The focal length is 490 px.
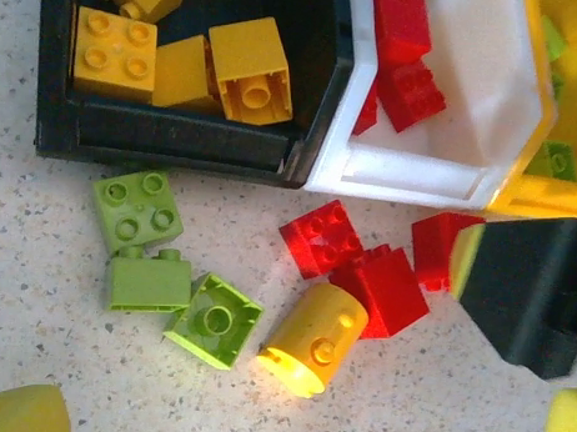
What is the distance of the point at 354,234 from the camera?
0.255 meters

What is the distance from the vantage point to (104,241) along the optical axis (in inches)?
8.67

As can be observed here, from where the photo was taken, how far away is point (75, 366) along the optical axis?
0.205 meters

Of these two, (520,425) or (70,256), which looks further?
(520,425)

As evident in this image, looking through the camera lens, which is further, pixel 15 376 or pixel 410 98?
pixel 410 98

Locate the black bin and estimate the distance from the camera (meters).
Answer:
(186, 141), 0.213 meters

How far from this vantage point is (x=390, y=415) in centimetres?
26.5

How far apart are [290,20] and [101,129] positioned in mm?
116

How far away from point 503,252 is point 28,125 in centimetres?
21.3

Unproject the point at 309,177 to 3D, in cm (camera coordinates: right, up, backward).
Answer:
(1.0, 1.9, -24.1)

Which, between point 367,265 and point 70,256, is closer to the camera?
point 70,256

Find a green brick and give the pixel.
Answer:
(214, 320)

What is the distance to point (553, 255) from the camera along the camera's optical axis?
0.172 m

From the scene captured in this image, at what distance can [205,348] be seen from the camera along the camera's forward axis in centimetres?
20.8

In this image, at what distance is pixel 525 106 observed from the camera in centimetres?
26.2

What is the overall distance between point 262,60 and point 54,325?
146mm

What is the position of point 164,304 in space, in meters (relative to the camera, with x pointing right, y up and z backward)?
(-0.050, -0.036, -0.197)

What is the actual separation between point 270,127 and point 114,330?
0.115 meters

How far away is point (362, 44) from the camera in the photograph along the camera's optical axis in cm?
21.6
